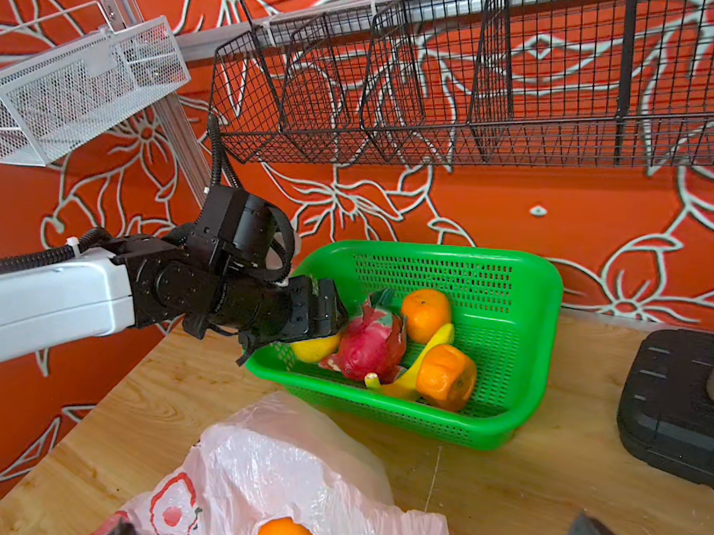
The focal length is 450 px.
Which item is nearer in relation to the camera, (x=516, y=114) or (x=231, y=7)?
(x=516, y=114)

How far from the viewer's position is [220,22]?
0.66 metres

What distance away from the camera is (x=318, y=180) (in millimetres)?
759

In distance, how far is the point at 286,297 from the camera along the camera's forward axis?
1.655 ft

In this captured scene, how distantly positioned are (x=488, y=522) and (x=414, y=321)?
0.817 ft

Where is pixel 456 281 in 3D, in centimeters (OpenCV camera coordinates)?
(14.3, 2.0, 63.6)

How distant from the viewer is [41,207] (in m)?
0.67

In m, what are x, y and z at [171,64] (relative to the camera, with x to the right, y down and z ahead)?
(-0.267, -0.273, 0.654)

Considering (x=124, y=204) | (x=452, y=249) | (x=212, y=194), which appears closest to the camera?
(x=212, y=194)

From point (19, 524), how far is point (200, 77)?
0.66 meters

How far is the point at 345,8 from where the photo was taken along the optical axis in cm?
53.6

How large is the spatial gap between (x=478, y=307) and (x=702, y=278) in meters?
0.27

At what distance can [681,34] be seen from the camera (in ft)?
1.38

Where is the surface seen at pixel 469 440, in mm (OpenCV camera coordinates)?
(121, 175, 470)

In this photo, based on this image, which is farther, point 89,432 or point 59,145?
point 89,432

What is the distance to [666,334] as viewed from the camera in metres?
0.48

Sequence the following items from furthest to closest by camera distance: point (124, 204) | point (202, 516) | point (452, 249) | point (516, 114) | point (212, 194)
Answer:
point (124, 204) → point (452, 249) → point (516, 114) → point (212, 194) → point (202, 516)

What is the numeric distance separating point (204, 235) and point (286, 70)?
0.948ft

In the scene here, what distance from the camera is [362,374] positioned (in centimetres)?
54.1

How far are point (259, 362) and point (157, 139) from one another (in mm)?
487

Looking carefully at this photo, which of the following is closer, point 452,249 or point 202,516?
point 202,516

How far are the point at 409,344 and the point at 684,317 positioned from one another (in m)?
0.36

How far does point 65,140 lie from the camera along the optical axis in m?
0.54
